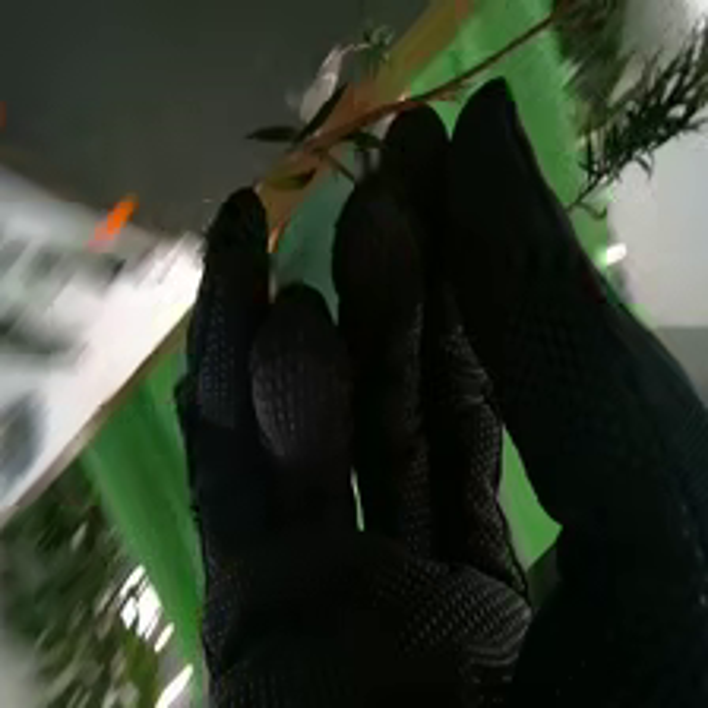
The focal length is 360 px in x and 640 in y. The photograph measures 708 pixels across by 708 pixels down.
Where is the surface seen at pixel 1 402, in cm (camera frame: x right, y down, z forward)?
(-23.5, 1.9, 23.4)

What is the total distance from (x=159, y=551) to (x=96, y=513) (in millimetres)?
1577

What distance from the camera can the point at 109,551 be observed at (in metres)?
2.464

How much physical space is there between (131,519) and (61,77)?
4.732 feet

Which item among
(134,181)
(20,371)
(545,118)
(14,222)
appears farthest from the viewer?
(545,118)

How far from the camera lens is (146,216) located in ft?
0.698

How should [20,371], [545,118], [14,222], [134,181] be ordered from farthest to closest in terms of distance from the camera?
[545,118]
[20,371]
[134,181]
[14,222]

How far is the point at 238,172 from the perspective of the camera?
0.256 meters

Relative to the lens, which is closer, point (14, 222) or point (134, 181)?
point (14, 222)

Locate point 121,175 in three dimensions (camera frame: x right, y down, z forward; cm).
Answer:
(-11.6, -4.9, 17.4)

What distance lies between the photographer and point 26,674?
2.353 m

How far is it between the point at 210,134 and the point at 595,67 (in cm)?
291.0

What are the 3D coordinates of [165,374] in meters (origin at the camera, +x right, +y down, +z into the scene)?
(-0.712, 0.048, 1.322)

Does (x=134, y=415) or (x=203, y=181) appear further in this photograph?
(x=134, y=415)

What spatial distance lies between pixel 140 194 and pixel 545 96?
1431 millimetres

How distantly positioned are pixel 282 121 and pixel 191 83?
3.73 inches

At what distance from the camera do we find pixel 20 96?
117 millimetres

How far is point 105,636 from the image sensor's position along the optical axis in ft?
8.051

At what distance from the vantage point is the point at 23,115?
121 mm

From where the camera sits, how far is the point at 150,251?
0.241m

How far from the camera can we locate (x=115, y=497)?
50.68 inches

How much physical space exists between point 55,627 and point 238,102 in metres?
3.154
